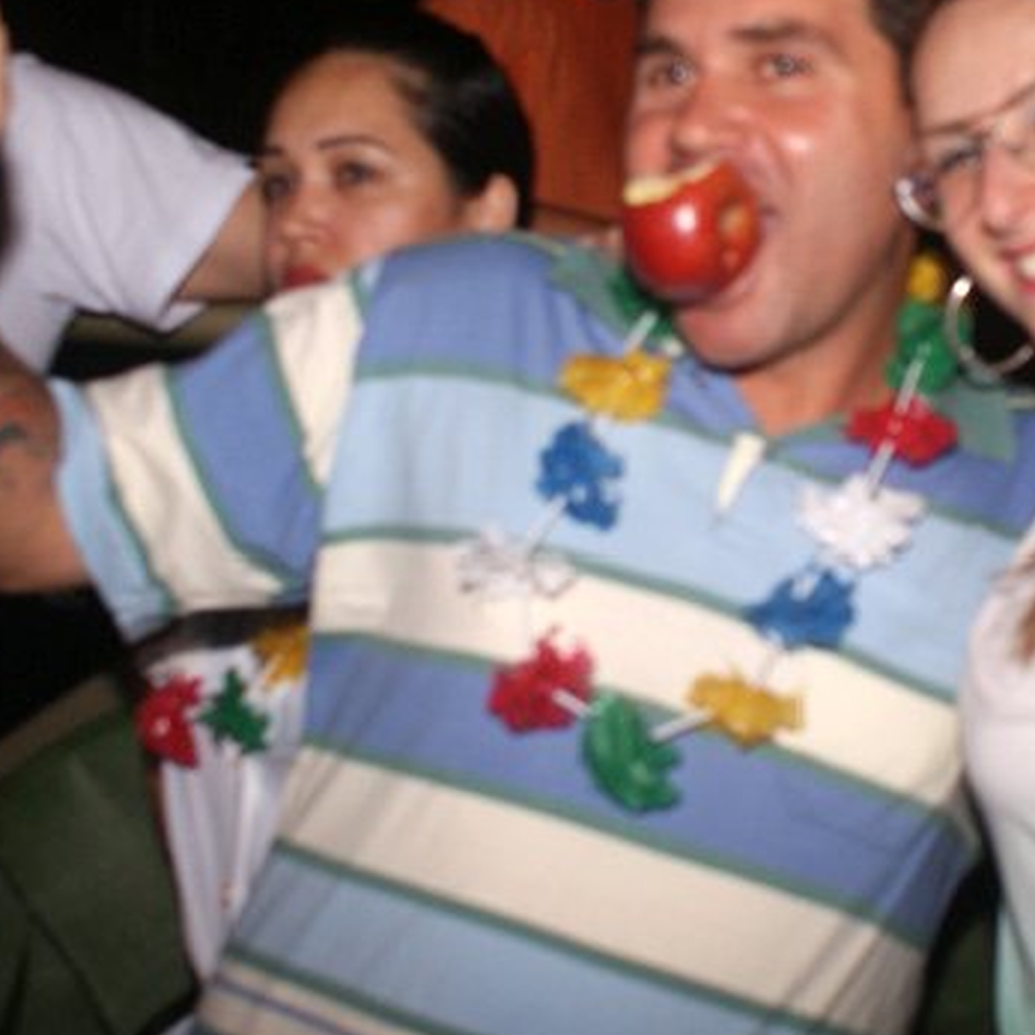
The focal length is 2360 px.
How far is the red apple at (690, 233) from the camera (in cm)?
110.0
